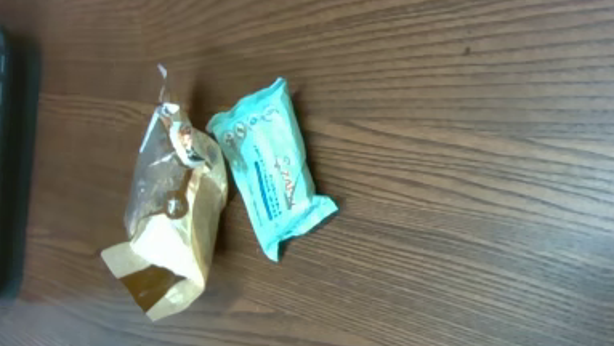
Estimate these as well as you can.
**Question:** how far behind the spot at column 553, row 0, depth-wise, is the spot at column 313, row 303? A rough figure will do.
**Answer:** My estimate is 93 mm.

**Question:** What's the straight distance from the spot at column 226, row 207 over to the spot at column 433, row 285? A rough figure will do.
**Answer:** About 209 mm apart.

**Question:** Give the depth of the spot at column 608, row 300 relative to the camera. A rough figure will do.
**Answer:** Somewhere near 286 mm.

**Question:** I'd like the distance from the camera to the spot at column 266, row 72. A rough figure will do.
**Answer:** It's about 463 mm away.

